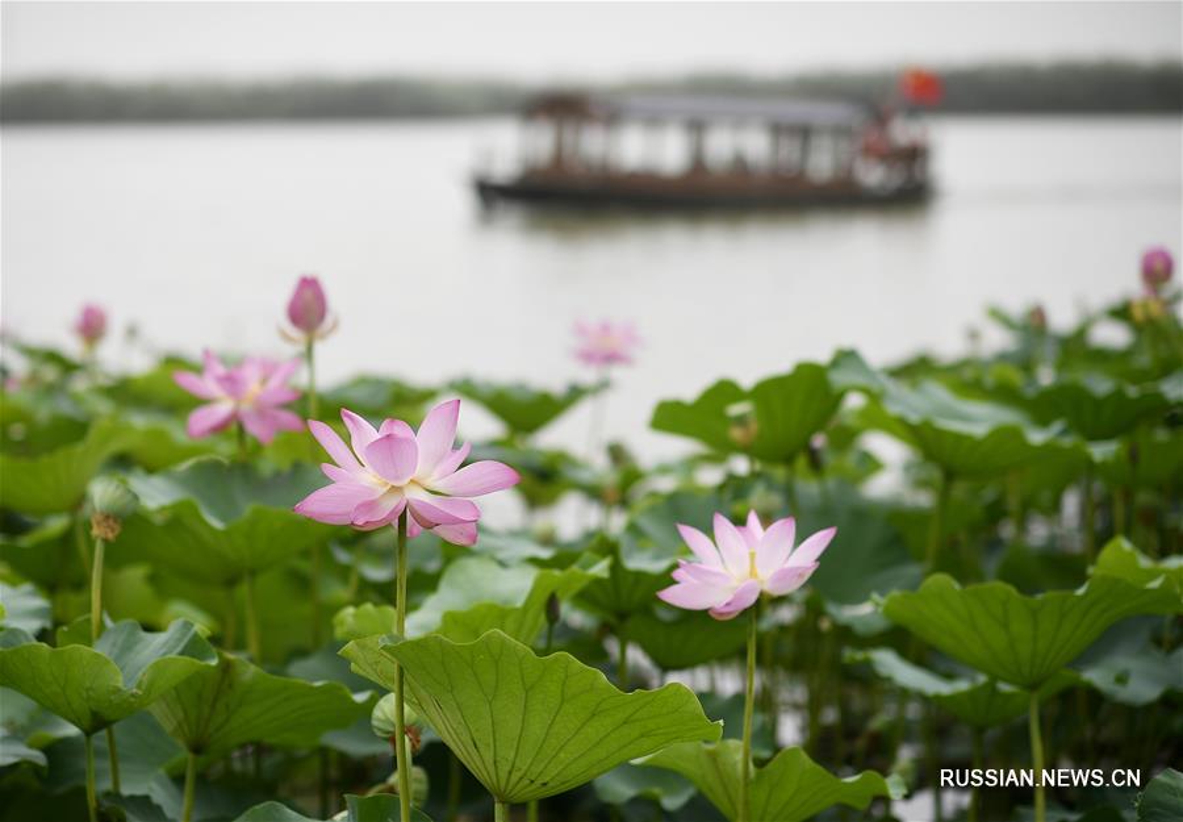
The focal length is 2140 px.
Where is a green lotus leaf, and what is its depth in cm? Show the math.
Pixel: (529, 710)
Edges: (342, 652), (718, 737)
Apparent size = sqrt((718 - 342)^2 + (737 - 652)^2) = 385 px
Actual size ≈ 40.5 cm
Depth = focal length * actual size / apparent size = 2140 * 40.5 / 385 = 225.1 cm
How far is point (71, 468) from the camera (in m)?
2.564
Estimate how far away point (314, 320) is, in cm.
246.0
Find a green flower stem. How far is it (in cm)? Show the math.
Pixel: (93, 638)
Edges: (96, 538), (115, 791)
Apparent size = sqrt((115 - 96)^2 + (791 - 538)^2) = 254 px
Actual size ≈ 27.7 cm
Depth = focal length * actual size / apparent size = 2140 * 27.7 / 254 = 233.4 cm
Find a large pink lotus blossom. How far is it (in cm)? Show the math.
Pixel: (404, 476)
Edges: (322, 468), (517, 482)
Apparent size = sqrt((517 - 322)^2 + (482 - 468)^2) = 196 px
Actual size ≈ 20.3 cm
Depth = focal length * actual size / apparent size = 2140 * 20.3 / 196 = 221.6 cm
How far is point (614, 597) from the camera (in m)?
2.456
